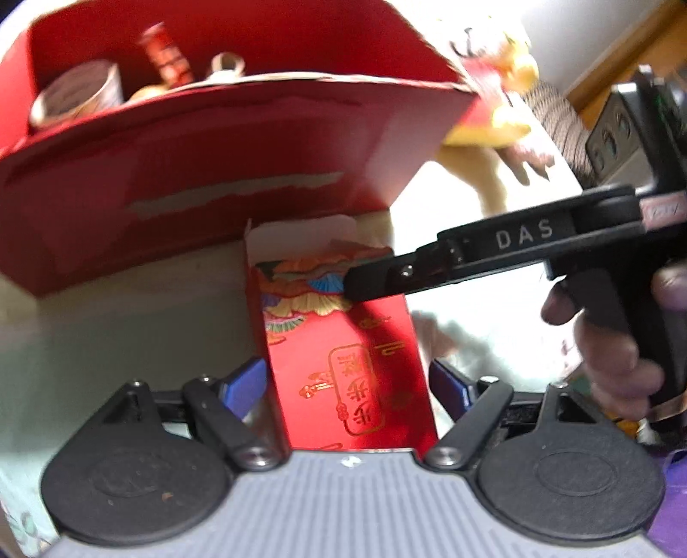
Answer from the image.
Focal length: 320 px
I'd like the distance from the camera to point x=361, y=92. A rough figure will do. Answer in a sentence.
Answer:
The depth is 12 centimetres.
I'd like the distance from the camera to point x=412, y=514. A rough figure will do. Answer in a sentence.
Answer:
The depth is 4 centimetres.
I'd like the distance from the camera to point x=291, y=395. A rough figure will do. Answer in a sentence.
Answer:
The depth is 14 centimetres.
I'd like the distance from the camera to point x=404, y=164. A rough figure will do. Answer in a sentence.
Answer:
The depth is 20 centimetres.
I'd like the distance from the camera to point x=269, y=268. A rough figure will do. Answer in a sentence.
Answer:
The depth is 17 centimetres.
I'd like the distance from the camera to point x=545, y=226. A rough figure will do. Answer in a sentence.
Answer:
The depth is 12 centimetres.
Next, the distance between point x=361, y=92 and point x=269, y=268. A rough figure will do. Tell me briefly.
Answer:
About 10 centimetres apart.
